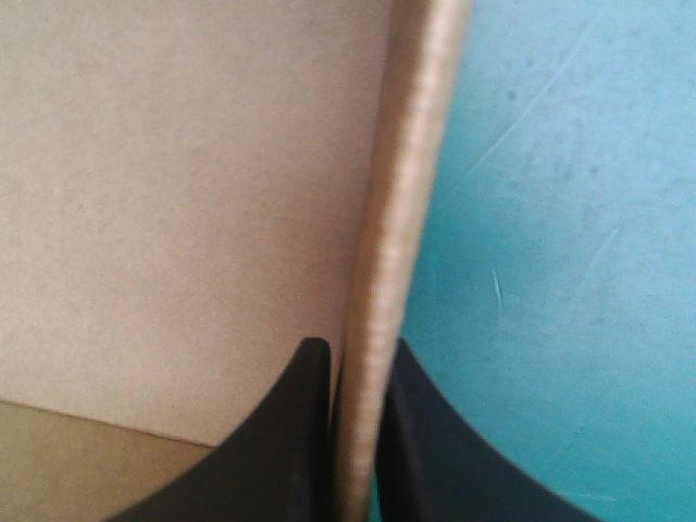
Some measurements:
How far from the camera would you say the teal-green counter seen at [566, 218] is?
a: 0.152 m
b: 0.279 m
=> a
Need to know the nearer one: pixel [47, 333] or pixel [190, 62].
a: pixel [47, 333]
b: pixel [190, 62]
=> b
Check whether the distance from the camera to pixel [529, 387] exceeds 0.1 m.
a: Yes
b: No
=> a
